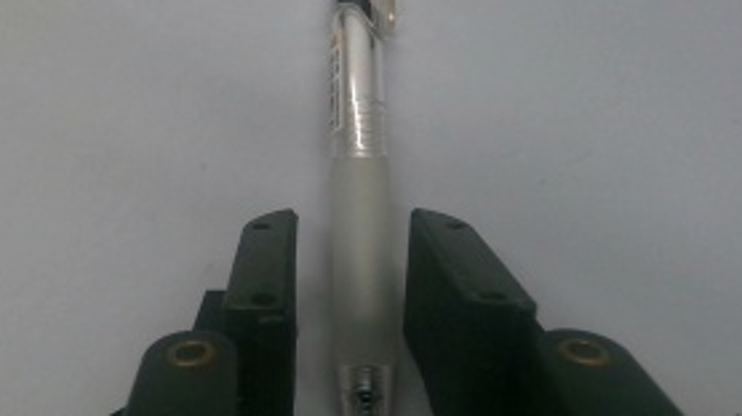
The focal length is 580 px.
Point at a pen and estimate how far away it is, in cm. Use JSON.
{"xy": [364, 302], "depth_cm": 10.2}
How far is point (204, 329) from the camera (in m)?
0.077
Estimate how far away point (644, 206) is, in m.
0.119
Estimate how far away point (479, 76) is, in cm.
13.0
